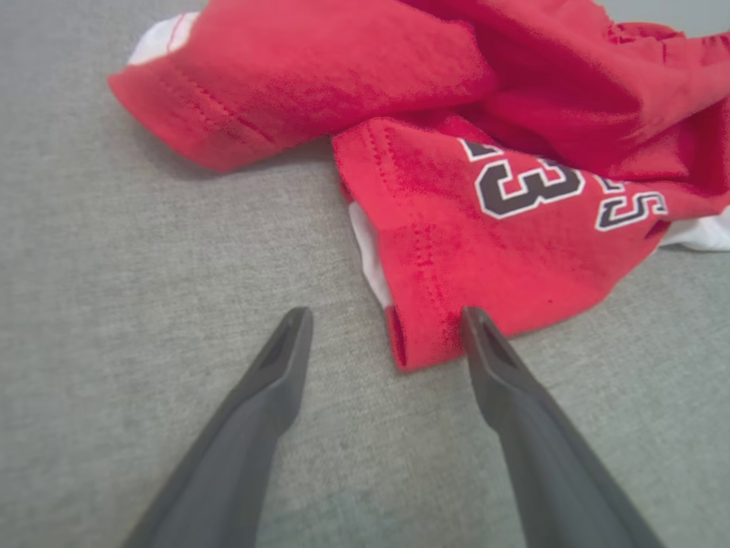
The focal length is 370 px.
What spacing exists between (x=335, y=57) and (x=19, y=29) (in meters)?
0.14

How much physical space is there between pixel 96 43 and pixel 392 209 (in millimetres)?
139

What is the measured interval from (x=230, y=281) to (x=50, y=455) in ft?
0.16

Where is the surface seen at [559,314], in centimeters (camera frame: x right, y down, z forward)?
(5.6, 1.2, 10.6)

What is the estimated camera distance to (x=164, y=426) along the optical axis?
0.269ft

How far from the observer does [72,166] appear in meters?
0.11

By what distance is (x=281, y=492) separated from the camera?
0.264ft

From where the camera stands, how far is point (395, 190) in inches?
4.24

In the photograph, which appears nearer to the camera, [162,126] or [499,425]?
[499,425]

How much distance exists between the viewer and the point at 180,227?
10.7 cm

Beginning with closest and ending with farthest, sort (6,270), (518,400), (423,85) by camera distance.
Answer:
(518,400), (6,270), (423,85)

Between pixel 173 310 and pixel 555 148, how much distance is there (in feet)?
0.44

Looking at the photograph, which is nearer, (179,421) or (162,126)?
(179,421)

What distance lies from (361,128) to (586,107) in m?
0.07

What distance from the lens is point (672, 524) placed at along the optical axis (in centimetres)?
9.6

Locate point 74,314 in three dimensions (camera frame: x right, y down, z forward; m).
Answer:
(-0.067, 0.009, 0.090)

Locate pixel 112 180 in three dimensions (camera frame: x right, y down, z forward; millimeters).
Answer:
(-73, -27, 111)

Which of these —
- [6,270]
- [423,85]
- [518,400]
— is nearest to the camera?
[518,400]

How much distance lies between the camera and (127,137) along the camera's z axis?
12.1 centimetres

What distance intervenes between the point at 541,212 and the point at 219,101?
0.09 m

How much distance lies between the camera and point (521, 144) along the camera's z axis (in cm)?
14.0

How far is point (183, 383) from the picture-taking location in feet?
0.28

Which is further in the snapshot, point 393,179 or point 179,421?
point 393,179
